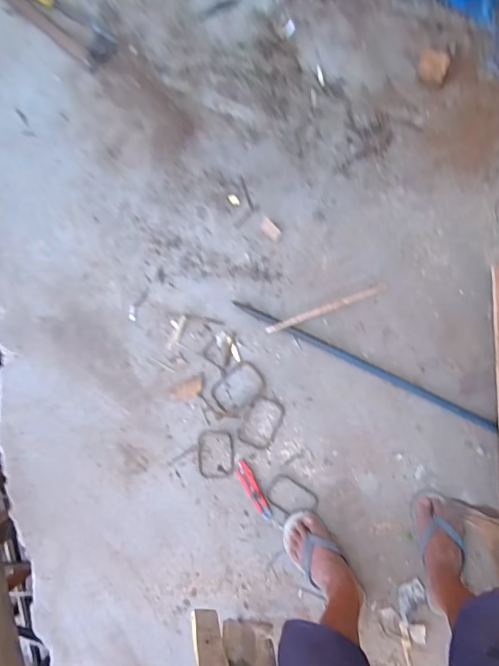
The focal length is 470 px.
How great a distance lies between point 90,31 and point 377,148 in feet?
2.343

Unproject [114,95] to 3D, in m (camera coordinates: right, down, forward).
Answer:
(-0.316, -0.547, 1.160)

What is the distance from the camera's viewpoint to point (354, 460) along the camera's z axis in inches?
42.85

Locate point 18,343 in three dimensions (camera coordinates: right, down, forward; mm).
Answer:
(-572, 30, 1161)

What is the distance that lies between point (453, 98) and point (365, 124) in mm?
197

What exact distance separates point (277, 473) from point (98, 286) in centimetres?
62.1

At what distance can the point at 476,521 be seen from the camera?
65.3 cm

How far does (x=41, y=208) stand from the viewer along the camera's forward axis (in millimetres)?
1154

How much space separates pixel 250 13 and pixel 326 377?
0.840 meters

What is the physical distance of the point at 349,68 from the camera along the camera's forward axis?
1131mm

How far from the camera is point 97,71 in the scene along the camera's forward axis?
115.9 cm

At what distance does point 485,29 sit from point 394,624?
1.356m

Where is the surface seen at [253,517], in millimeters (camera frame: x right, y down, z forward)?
(8, 450, 1098)

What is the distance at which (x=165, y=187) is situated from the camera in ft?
3.771

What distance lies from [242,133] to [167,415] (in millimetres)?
679

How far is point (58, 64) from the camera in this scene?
1160mm

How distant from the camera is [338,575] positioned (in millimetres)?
1003

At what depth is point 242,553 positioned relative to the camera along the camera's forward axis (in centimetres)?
109.8
